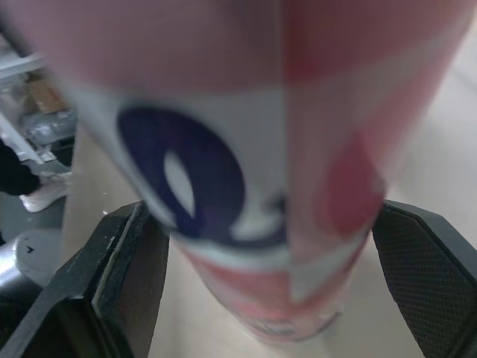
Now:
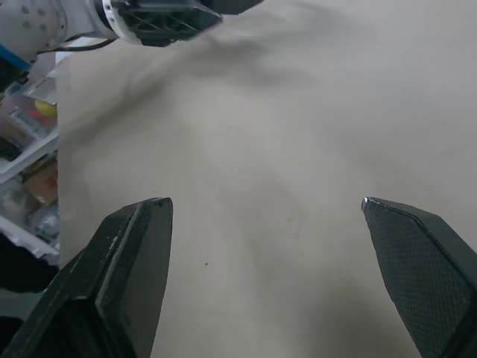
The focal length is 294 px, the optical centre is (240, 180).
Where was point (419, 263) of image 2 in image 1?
on the gripper
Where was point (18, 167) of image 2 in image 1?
[27, 66]
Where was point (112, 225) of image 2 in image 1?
on the gripper
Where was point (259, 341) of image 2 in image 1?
out of view
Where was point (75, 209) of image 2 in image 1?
[88, 166]
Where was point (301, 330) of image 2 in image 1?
out of view
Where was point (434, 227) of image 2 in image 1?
on the gripper
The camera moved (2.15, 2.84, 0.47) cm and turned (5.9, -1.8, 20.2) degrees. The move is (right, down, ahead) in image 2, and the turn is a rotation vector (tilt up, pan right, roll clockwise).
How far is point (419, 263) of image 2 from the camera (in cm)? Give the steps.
Match in image 1: it moves with the camera, so can't triangulate
Depth by eye ≈ 7.0 cm
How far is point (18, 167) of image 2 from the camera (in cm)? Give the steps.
Match in image 1: (27, 66)
Lens distortion: small
With the camera's turn undone = (27, 66) rotated by (-5.9, 1.8, -20.2) degrees = (25, 176)
Parallax in y = 176 - 167 = 9 px, too small to triangulate
Depth by eye ≈ 102.5 cm
